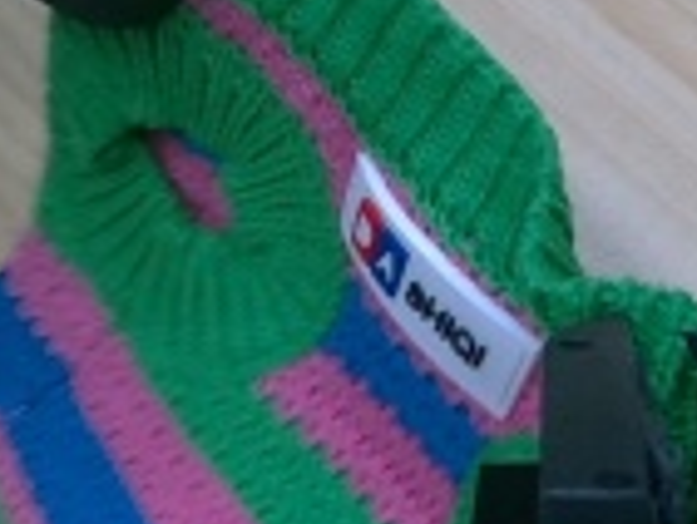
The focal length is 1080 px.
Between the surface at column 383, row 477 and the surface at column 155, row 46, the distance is 7.9 cm.
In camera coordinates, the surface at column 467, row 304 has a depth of 13.4 cm.
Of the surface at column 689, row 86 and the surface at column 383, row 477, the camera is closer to the surface at column 383, row 477.
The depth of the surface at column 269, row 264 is 20.2 cm.
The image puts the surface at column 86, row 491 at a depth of 19.4 cm.
